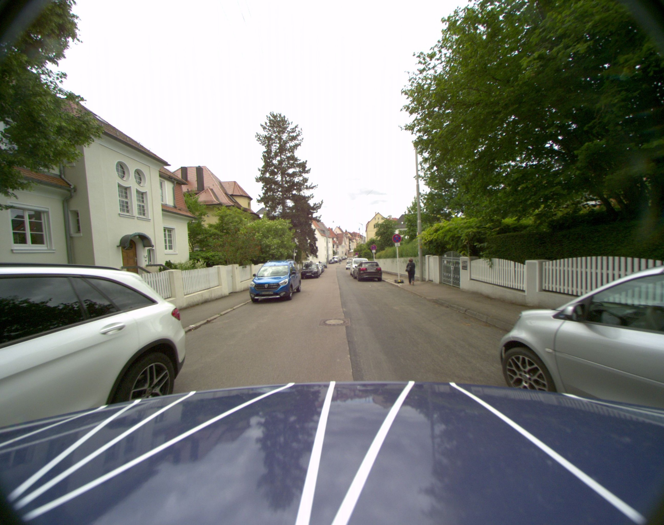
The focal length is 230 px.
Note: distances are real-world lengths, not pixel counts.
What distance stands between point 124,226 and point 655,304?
657 inches

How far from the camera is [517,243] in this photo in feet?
25.5

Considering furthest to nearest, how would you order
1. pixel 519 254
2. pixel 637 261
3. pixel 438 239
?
pixel 438 239, pixel 519 254, pixel 637 261

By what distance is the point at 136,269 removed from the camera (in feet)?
38.0

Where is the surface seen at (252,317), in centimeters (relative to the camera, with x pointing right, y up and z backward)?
(-264, -173, -766)

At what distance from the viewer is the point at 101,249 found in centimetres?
1069

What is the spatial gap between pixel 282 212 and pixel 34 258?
28959 millimetres

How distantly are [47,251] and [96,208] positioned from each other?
2460 mm

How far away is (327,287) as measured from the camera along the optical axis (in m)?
15.1

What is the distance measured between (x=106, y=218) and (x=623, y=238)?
1796cm

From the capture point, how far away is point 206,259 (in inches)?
732

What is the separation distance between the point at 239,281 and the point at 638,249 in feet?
48.1

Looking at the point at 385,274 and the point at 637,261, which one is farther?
the point at 385,274

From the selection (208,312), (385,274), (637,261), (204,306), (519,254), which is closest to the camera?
(637,261)

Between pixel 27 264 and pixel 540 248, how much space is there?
17946 millimetres

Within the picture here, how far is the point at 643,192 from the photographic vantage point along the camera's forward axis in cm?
582

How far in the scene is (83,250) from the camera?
33.8 ft

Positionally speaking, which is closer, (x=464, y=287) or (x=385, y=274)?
(x=464, y=287)

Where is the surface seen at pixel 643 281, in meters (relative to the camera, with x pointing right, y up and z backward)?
(5.79, -0.29, -4.35)

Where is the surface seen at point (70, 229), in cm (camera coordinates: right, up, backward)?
(-1164, 159, -1033)

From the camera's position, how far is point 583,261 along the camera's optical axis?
18.8 ft

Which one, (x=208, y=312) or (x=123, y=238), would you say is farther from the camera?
(x=123, y=238)

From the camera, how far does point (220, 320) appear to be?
7.51m
